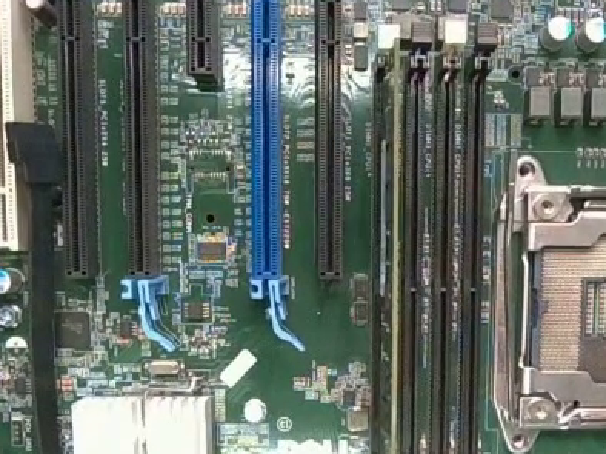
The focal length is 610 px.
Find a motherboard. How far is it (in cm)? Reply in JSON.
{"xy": [392, 206], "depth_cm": 20.5}
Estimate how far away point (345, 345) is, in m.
0.21
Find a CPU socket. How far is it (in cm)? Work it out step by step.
Pixel: (600, 279)
Endpoints: (599, 428), (604, 188)
Apparent size = √((604 - 599)² + (428 - 188)²) = 240 px
Real size ≈ 8.3 cm
Distance from the camera = focal length × real size / apparent size = 610 × 8.3 / 240 = 21.1 cm
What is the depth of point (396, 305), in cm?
20.7
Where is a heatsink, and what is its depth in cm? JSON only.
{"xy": [143, 448], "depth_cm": 20.1}
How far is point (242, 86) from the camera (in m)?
0.20
